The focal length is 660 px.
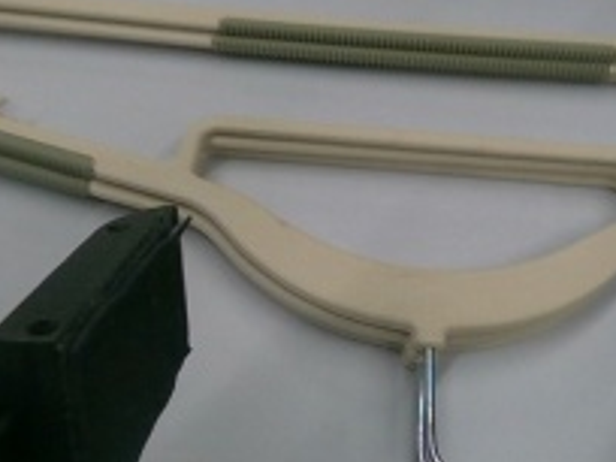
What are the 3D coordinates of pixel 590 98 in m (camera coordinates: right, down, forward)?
(0.108, -0.051, 0.242)

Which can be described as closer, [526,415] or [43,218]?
[526,415]

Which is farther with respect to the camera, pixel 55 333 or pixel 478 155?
pixel 478 155

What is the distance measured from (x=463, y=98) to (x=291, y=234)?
9.2cm

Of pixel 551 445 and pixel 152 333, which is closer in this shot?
pixel 152 333

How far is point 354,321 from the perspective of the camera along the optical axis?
0.604 ft

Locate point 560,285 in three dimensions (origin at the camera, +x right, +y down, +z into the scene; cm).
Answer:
(7.4, 1.6, 18.9)

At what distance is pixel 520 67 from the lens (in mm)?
243

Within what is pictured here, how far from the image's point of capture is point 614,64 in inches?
9.56

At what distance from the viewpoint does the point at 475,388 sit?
0.177 meters

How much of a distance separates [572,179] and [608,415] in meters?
0.081

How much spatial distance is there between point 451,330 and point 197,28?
0.151 m

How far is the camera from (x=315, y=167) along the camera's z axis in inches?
8.61

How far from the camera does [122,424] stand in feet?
0.256

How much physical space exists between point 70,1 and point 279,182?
0.118 metres

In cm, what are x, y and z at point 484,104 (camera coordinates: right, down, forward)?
(6.6, -4.7, 23.8)

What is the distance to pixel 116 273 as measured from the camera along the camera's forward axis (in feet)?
0.265

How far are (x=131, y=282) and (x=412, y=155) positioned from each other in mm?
154

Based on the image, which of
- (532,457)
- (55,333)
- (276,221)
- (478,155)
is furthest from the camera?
(478,155)

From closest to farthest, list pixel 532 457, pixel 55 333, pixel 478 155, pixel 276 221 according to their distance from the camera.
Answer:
pixel 55 333
pixel 532 457
pixel 276 221
pixel 478 155

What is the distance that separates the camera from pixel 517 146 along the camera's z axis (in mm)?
218

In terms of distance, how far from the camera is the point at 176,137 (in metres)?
0.225
